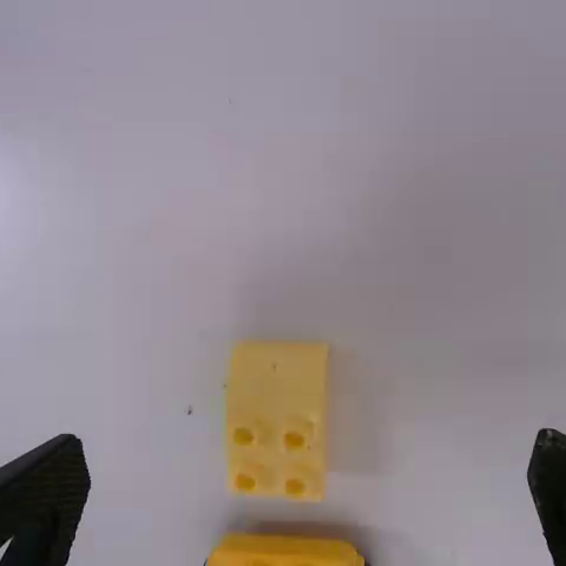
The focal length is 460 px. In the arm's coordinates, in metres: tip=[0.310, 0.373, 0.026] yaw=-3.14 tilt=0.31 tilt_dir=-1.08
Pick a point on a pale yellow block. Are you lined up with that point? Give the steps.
Pale yellow block: at (276, 413)
Going straight down, the gripper lands at: (328, 380)
Error right in the image ~ -0.015 m
Error up in the image ~ -0.009 m
Image right, in the arm's axes = (cos(yaw), sin(yaw)) = (cos(-3.14), sin(-3.14)) = (-1.000, -0.002)
Image up, in the arm's axes = (-sin(yaw), cos(yaw)) = (0.002, -1.000)
Move = error right * image right + error up * image up = -0.015 * (-1.000, -0.002) + (-0.009) * (0.002, -1.000) = (0.015, 0.009) m
New position = tip + move = (0.310, 0.373) + (0.015, 0.009) = (0.325, 0.382) m
Length of the move = sqrt(0.015**2 + 0.009**2) = 0.017 m
Lined up (within 0.02 m)? 0.017 < 0.02, so yes
